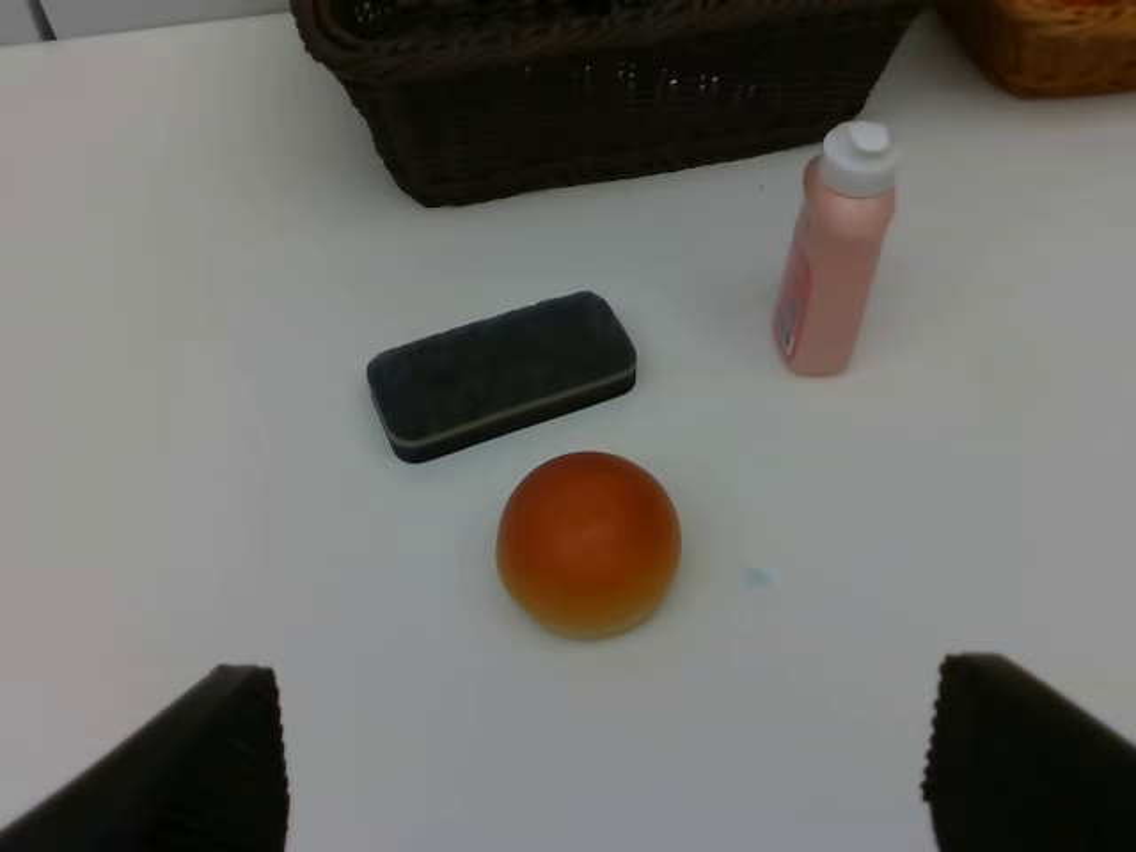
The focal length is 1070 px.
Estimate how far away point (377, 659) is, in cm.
39.5
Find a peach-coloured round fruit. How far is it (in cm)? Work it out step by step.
Pixel: (590, 542)
Endpoints: (497, 533), (681, 556)
Apparent span = sqrt((681 - 497)**2 + (556 - 533)**2) = 185 px
Actual span ~ 6.8 cm
Distance from the camera = focal length * actual span / apparent span = 1070 * 6.8 / 185 = 39.3 cm
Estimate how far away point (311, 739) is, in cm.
37.6
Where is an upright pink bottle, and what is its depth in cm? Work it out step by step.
Pixel: (835, 249)
Endpoints: (791, 238), (878, 257)
Apparent span = sqrt((878 - 791)**2 + (257 - 238)**2) = 89 px
Actual span ~ 3.6 cm
Distance from the camera = focal length * actual span / apparent span = 1070 * 3.6 / 89 = 43.3 cm
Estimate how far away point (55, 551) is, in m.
0.418
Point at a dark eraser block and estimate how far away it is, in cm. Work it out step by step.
Pixel: (501, 373)
Endpoints: (379, 415), (624, 332)
Apparent span = sqrt((624 - 379)**2 + (415 - 332)**2) = 259 px
Actual span ~ 11.3 cm
Distance from the camera = focal length * actual span / apparent span = 1070 * 11.3 / 259 = 46.7 cm
